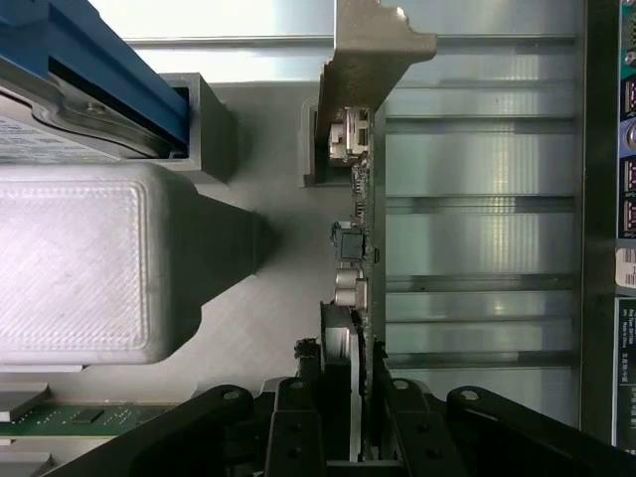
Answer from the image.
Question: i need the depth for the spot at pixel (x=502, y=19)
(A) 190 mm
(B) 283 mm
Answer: A

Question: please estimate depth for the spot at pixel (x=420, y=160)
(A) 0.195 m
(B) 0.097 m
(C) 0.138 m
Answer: A

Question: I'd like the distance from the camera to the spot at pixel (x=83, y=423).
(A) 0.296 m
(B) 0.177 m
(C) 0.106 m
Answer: B

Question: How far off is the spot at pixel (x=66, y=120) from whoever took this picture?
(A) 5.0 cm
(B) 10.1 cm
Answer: B

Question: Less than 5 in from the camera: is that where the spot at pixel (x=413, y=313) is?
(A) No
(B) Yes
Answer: A

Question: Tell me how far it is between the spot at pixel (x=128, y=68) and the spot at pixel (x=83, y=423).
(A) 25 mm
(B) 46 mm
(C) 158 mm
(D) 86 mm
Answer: C

